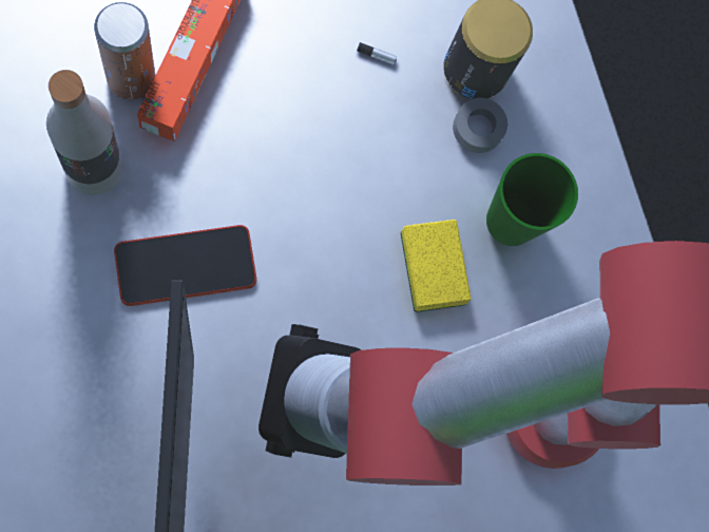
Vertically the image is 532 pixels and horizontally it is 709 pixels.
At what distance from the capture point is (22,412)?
1159 millimetres

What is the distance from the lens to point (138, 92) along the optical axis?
1226 millimetres

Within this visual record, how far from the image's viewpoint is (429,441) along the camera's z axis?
2.488 feet

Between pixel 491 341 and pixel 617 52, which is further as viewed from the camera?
pixel 617 52

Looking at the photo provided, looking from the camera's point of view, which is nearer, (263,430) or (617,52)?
(263,430)

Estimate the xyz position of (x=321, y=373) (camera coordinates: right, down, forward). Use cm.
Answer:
(-2.5, 8.0, 87.5)

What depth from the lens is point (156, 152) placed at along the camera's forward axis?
4.055ft

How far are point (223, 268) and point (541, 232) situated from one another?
0.33 m

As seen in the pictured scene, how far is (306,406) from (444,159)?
1.554 ft

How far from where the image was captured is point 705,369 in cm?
66.3

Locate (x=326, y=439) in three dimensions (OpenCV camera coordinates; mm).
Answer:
(-21, 128, 858)

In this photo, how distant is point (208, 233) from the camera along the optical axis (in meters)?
1.21

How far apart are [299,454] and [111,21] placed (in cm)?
46.7

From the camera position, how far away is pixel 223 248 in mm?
1212

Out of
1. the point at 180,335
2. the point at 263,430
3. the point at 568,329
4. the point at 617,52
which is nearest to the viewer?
the point at 568,329

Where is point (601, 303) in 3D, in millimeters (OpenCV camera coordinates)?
(150, 23, 711)

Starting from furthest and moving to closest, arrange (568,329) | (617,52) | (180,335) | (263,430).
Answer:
(617,52), (263,430), (180,335), (568,329)

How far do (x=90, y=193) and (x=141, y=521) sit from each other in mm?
342

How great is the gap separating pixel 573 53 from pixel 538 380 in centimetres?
68.7

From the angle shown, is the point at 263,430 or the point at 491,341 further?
the point at 263,430

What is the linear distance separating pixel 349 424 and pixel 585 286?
1.760 feet

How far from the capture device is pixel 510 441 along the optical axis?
1204 mm

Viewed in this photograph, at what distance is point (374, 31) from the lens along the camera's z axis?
1.30 meters
